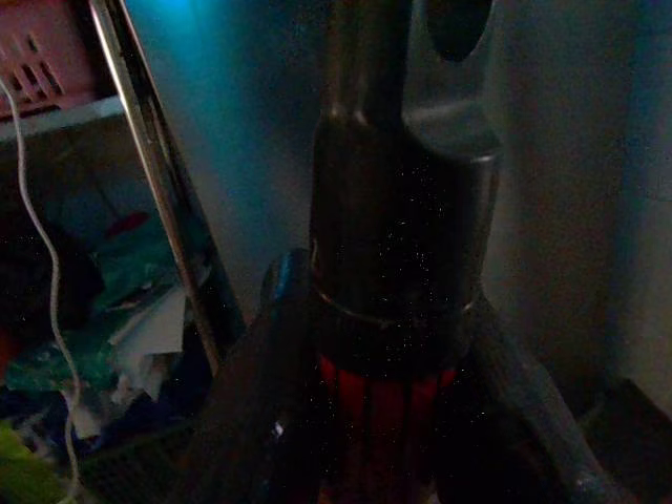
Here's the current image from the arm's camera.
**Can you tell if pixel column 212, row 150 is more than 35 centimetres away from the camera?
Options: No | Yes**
Yes

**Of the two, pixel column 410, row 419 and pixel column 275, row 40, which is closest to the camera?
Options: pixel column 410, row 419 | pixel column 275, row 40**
pixel column 410, row 419

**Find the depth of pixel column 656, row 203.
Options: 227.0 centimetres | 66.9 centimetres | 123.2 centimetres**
66.9 centimetres

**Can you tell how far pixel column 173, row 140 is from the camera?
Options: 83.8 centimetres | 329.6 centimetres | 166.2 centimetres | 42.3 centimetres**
42.3 centimetres

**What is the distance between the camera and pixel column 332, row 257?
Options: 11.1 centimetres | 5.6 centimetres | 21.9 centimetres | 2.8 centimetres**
5.6 centimetres

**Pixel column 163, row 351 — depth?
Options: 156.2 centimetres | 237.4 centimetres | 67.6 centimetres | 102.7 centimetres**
67.6 centimetres

